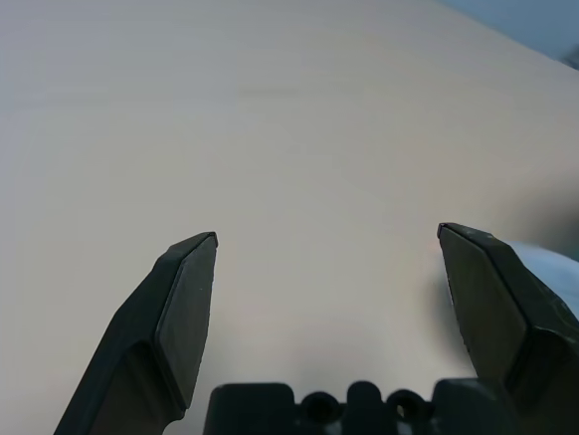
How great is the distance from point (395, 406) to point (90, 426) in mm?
49

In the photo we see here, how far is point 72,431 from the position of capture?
6.1 centimetres

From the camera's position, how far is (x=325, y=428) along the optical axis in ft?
0.189

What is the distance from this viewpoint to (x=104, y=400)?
66 millimetres

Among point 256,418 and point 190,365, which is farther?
point 190,365

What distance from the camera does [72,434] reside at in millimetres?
61

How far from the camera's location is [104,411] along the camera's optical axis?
0.216 ft

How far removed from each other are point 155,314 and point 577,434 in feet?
0.267

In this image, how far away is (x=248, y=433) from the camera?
58mm

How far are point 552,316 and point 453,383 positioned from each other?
0.092 feet

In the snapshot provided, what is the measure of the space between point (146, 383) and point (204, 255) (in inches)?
1.63

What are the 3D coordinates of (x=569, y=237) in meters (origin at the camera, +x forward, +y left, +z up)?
(0.336, -0.248, -0.018)

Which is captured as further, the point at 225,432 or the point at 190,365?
the point at 190,365

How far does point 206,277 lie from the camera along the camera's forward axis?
114 millimetres

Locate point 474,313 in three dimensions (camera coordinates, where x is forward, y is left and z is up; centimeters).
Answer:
(9.7, -4.7, -2.4)

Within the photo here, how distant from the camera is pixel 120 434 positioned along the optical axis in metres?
0.070

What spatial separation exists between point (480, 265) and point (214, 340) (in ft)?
0.489

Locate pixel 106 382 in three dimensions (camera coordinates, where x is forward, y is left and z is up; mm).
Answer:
(68, 32, -29)

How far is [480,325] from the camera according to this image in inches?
3.69

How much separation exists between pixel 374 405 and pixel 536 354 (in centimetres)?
3.8
